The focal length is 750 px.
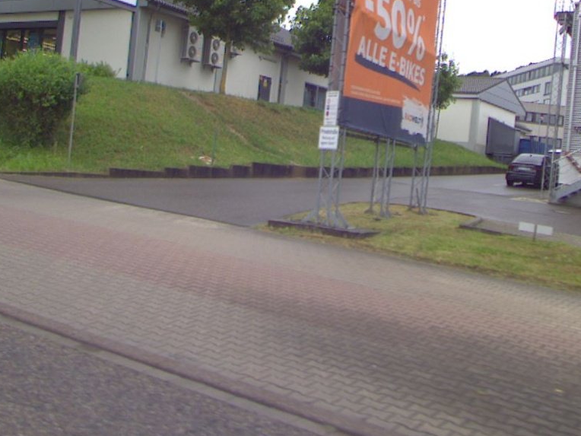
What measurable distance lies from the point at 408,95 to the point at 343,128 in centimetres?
275

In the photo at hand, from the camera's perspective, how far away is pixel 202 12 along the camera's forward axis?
31.2 metres

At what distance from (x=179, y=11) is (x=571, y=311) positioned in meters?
27.2

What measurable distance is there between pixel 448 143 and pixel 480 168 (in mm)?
11274

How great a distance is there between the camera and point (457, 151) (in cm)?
4449

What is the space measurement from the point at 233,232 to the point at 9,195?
15.9 ft

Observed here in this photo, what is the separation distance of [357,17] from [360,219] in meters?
3.99

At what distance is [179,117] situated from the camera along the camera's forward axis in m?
25.7

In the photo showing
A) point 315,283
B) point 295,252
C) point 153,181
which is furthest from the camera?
point 153,181

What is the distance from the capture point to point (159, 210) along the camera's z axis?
14774mm

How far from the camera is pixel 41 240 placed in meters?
9.85

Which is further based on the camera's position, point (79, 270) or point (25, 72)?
point (25, 72)

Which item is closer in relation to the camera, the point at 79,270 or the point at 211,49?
the point at 79,270

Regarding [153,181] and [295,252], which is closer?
[295,252]

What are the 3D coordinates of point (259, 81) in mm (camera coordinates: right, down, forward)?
(-1622, -6952, 39145)

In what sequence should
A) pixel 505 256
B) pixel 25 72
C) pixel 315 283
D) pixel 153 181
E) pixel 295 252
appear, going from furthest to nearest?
pixel 153 181, pixel 25 72, pixel 505 256, pixel 295 252, pixel 315 283

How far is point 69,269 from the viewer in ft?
27.1

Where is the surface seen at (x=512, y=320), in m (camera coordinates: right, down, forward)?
(2.35, 1.03, 7.98)

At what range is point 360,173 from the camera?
3038cm

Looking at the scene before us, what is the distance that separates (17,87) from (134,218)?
27.4ft

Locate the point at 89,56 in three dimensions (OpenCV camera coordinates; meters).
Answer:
(-9.12, -7.04, 33.69)

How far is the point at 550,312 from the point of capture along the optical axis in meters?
8.59

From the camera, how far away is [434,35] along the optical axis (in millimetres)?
17315
